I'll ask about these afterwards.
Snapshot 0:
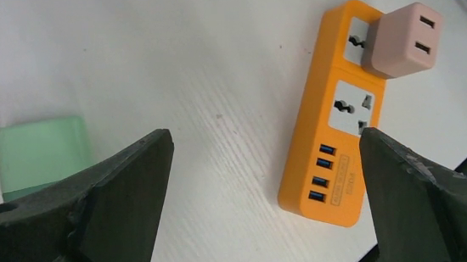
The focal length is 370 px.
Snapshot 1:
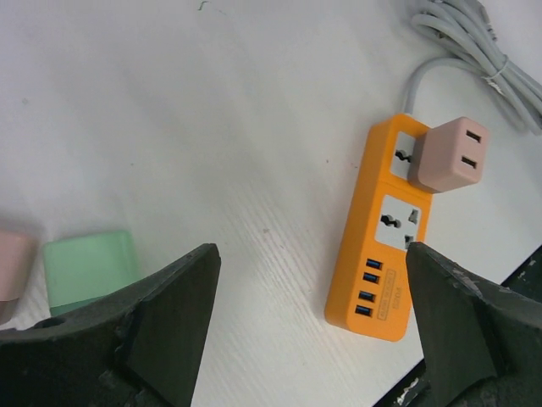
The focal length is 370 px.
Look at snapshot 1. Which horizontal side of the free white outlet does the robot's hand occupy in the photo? left
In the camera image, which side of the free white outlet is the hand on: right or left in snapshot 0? left
